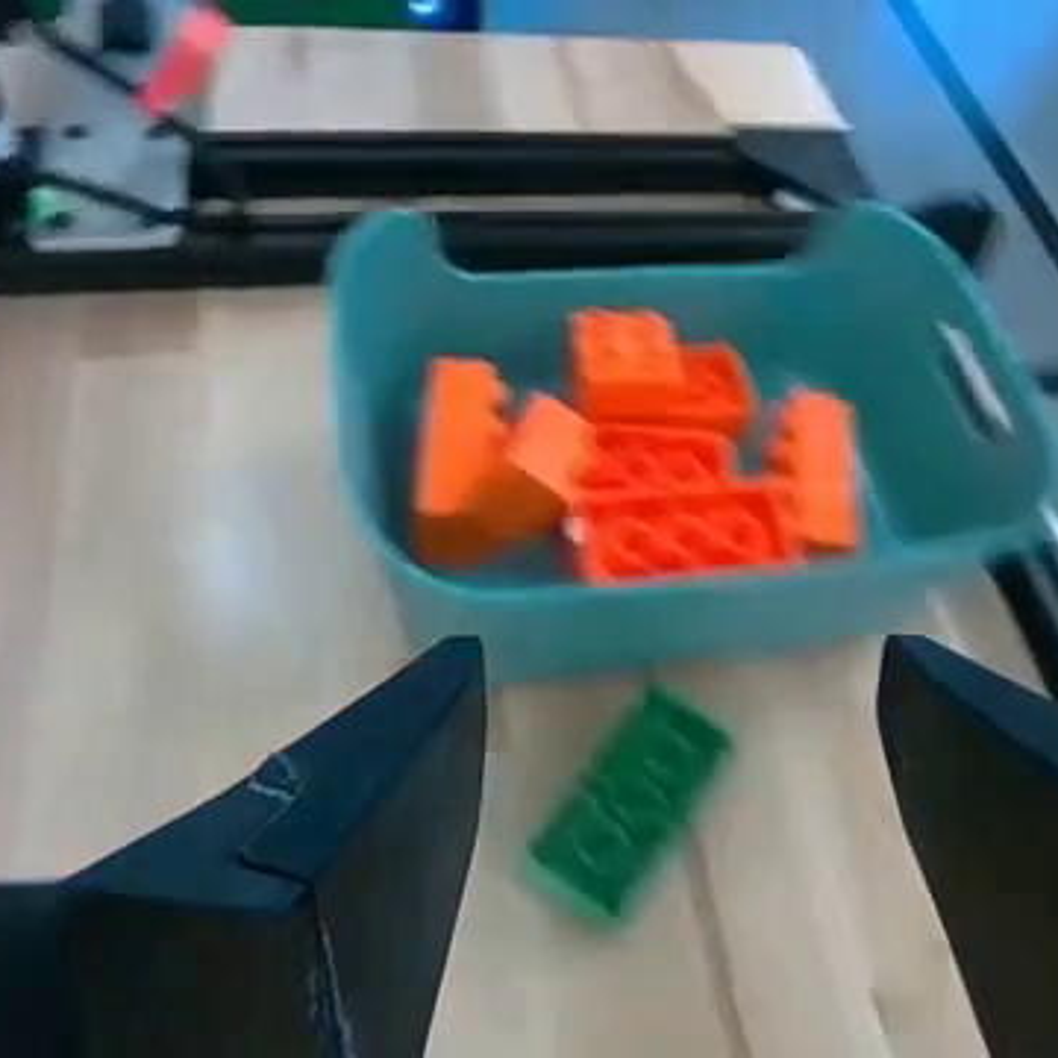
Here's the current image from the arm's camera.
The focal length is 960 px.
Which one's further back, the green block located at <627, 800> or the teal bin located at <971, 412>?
the teal bin
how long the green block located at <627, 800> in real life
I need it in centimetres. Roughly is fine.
7 cm
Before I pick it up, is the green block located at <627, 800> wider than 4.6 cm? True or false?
false
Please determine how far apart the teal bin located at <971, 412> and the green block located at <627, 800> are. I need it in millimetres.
170 mm
